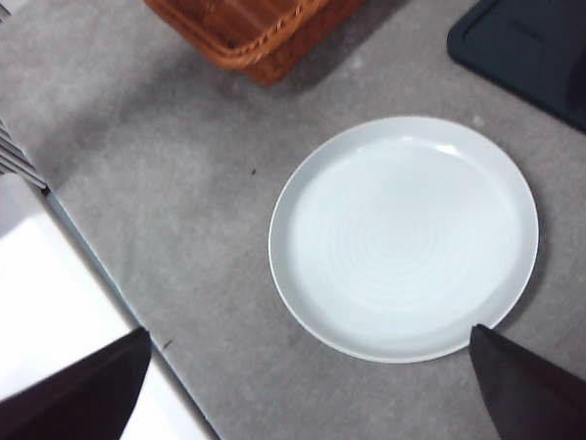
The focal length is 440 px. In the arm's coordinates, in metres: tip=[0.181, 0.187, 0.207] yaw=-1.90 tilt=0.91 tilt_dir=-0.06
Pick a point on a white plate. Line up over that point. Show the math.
White plate: at (401, 236)
Spot straight below the gripper: (403, 416)
Error right in the image ≈ 0.012 m
Error up in the image ≈ 0.120 m
Image right, in the arm's axes = (cos(yaw), sin(yaw)) = (cos(-1.90), sin(-1.90)) = (-0.323, -0.946)
Image up, in the arm's axes = (-sin(yaw), cos(yaw)) = (0.946, -0.323)
Move = error right · image right + error up · image up = 0.012 · (-0.323, -0.946) + 0.120 · (0.946, -0.323) = (0.110, -0.050) m
Target = tip + move = (0.181, 0.187) + (0.110, -0.050) = (0.291, 0.137) m
Distance to move = √(0.110² + (-0.050)²) = 0.121 m
Lined up to begin with (within 0.02 m)? 0.121 ≥ 0.02, so no
